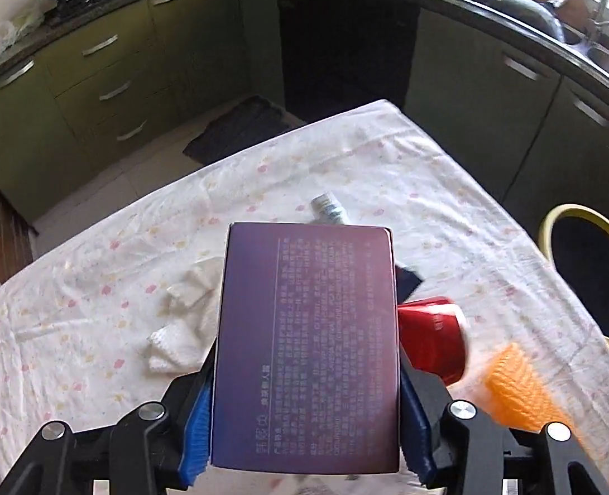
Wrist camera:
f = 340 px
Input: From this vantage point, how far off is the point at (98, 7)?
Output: The camera is 0.831 meters from the point at (98, 7).
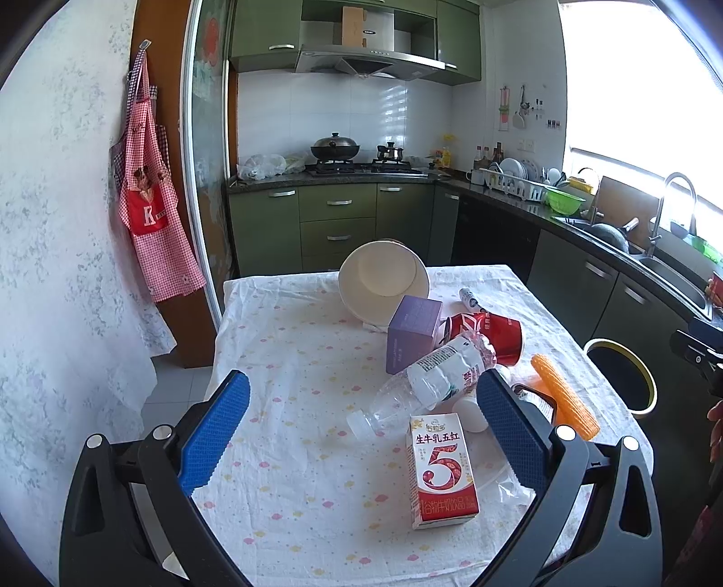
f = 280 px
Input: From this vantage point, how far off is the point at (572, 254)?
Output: The camera is 0.794 meters from the point at (572, 254).
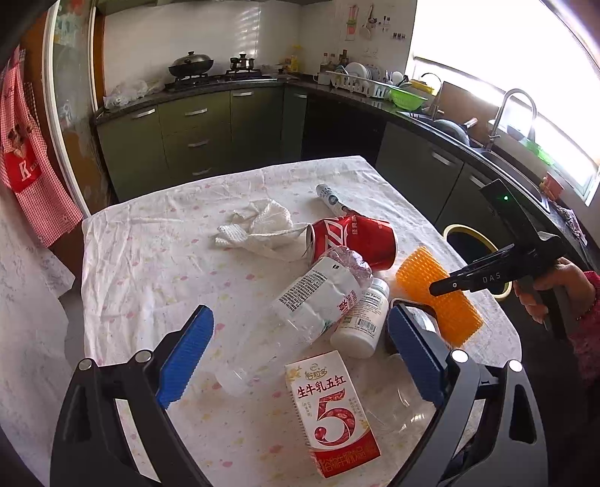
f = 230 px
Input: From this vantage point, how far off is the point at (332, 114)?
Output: The camera is 1.114 meters from the point at (332, 114).
